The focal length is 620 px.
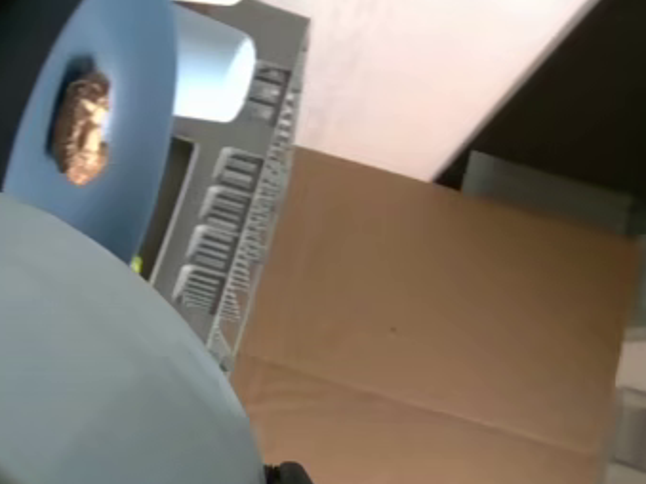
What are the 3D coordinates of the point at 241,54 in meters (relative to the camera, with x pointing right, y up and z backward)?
(-0.052, 0.116, -0.388)

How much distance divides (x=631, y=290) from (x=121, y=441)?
1.280 meters

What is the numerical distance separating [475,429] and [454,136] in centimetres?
52.3

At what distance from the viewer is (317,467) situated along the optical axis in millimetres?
1102

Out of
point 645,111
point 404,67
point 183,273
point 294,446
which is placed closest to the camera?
point 183,273

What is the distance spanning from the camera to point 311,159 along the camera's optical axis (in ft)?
4.001

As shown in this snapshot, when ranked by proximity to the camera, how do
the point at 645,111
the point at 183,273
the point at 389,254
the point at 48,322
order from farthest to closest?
1. the point at 389,254
2. the point at 645,111
3. the point at 183,273
4. the point at 48,322

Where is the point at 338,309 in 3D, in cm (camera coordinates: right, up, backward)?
(2.5, -12.7, -116.1)

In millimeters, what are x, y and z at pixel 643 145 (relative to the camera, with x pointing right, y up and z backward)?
(512, 154, -1066)

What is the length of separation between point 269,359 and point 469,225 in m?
0.454

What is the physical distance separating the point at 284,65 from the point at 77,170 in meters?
0.337

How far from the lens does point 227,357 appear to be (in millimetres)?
1028

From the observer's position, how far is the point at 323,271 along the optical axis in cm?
117.3

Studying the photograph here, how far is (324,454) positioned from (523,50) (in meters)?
0.735

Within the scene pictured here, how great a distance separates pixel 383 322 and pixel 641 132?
51.4 cm

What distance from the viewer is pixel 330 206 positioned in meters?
1.202

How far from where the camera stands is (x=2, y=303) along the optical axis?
0.201 feet

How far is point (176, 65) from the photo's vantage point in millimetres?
355

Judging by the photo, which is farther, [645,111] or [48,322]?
[645,111]

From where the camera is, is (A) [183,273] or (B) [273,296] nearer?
(A) [183,273]

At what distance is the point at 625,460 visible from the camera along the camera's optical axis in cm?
338.3

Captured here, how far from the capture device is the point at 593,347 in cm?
117.4

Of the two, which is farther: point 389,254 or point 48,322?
point 389,254
